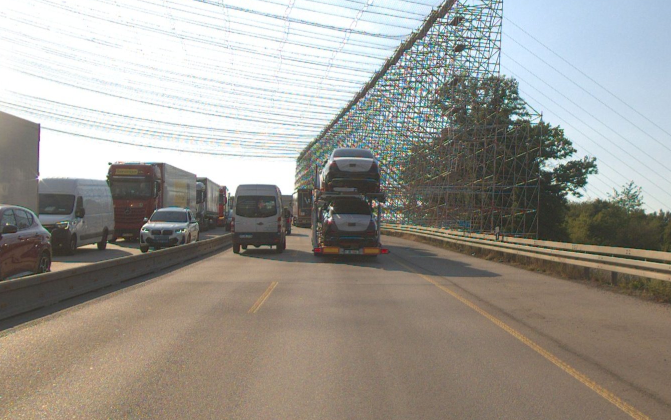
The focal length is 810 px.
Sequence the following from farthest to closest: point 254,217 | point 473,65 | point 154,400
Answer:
point 473,65
point 254,217
point 154,400

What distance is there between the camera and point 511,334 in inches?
411

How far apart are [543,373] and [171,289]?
33.4ft

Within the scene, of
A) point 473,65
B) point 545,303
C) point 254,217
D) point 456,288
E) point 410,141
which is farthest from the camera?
point 410,141

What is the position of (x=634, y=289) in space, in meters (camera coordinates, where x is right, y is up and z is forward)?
(6.26, -1.58, 16.65)

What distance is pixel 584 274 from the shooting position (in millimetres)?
20970

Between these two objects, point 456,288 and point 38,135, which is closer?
point 456,288

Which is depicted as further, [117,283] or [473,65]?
[473,65]

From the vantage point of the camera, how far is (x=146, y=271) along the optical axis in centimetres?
1996

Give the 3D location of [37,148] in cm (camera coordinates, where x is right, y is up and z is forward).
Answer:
(-883, 174, 2427)

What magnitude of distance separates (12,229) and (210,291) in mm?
3789

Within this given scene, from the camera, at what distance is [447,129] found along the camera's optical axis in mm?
60505

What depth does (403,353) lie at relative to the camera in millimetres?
9074

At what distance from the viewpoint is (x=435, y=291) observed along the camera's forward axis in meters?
16.6

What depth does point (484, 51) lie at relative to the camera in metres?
55.7

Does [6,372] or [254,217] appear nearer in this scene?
[6,372]

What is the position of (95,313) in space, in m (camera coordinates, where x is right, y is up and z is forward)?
(-3.65, -1.50, 12.45)

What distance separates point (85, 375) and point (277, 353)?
2.15 metres

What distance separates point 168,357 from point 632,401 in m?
4.71

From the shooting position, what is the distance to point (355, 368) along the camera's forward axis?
7.99 m

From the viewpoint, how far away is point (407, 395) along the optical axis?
6997mm

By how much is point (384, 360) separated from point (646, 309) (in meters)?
6.70

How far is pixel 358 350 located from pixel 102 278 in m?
8.93
